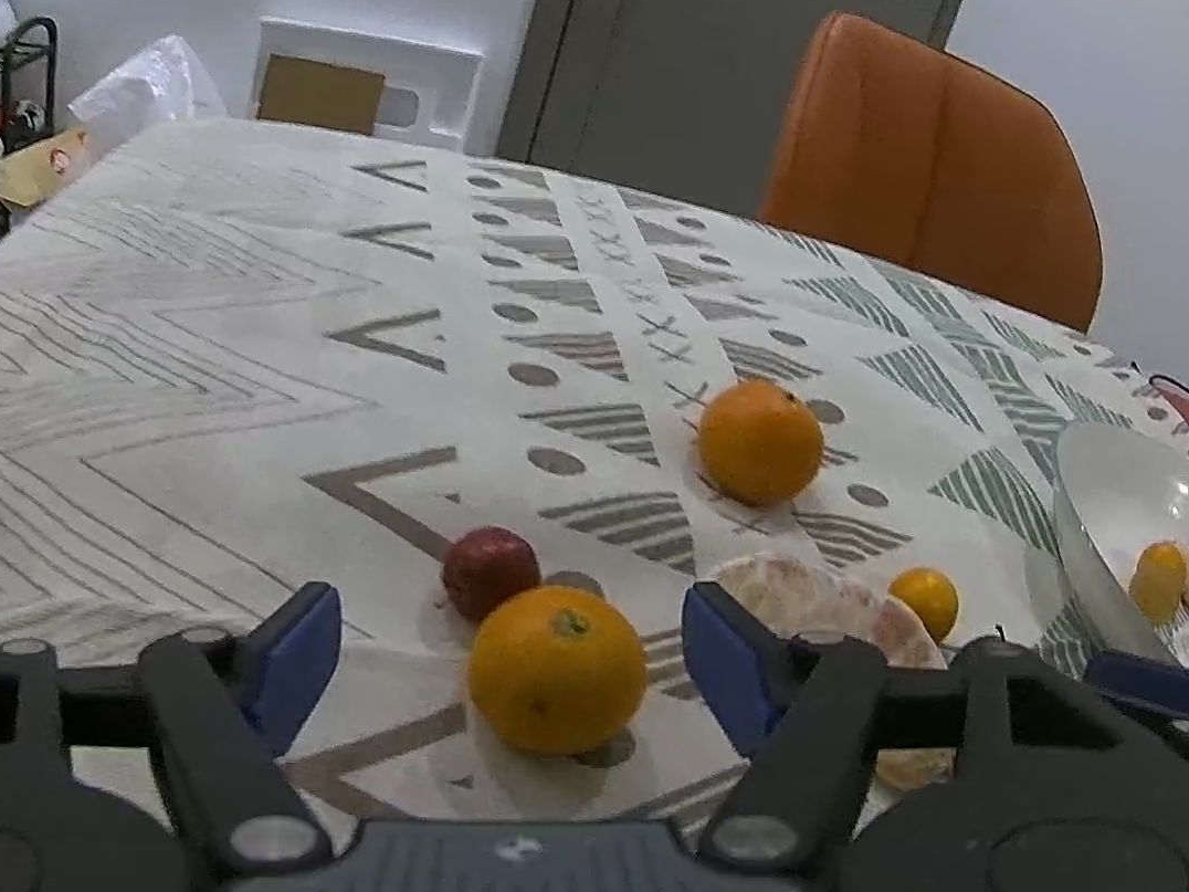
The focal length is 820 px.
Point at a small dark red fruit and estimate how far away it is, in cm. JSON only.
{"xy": [491, 570], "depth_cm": 19.6}
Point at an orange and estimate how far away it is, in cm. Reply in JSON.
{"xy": [558, 668], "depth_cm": 16.4}
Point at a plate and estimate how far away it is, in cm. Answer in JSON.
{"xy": [1129, 510], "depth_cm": 31.4}
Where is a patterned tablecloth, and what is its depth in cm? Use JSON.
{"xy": [137, 384], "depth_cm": 23.6}
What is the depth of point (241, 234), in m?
0.333
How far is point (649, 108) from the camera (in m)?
1.630
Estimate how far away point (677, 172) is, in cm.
170.7
